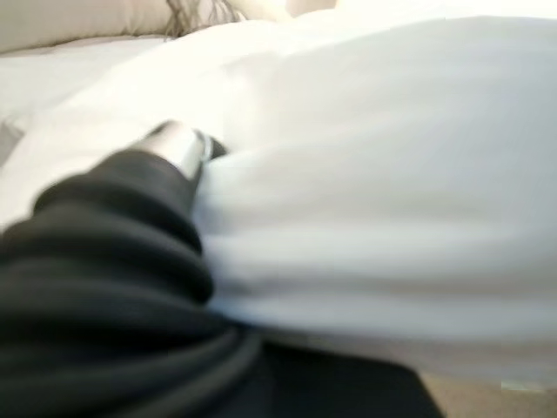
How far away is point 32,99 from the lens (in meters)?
0.409

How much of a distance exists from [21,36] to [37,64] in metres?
0.119

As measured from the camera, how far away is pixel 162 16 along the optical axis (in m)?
0.906

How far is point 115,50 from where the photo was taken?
674 mm

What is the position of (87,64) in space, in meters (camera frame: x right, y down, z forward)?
(-0.342, -0.250, 0.557)

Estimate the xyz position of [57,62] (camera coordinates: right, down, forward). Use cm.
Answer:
(-38.9, -24.5, 54.2)

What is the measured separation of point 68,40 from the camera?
652 mm

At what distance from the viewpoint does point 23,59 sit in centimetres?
52.6

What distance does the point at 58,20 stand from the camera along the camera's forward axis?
633mm

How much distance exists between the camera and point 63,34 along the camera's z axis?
0.641 m

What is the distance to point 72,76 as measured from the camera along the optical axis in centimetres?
49.0

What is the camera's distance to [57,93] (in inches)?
16.89

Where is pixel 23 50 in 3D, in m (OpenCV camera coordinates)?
(-0.476, -0.280, 0.568)
